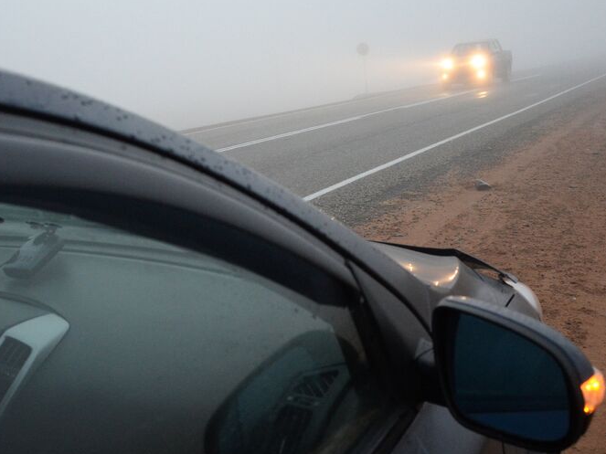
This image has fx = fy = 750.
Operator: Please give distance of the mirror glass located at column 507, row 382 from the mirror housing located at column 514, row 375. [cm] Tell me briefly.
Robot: ~1.1 cm
